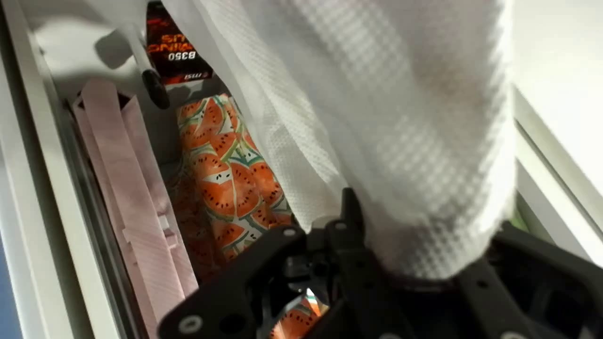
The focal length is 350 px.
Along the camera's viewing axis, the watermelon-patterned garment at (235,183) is 62.4 cm out.
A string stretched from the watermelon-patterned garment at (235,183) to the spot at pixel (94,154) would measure 26.1 cm.
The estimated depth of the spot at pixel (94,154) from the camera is 39.3 cm.
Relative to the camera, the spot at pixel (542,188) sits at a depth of 58.7 cm.
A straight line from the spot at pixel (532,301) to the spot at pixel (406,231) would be 4.9 cm long.
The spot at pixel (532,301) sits 11.2 cm from the camera.
